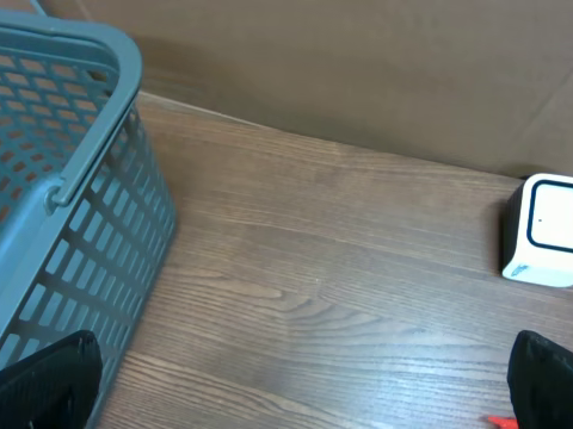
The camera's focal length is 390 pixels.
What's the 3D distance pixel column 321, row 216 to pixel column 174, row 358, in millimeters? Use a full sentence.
Between pixel column 321, row 216 and pixel column 174, row 358, the distance is 273 millimeters.
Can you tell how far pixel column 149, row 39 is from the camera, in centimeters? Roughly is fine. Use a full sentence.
The range from the camera to pixel column 149, row 39 is 58 centimeters.
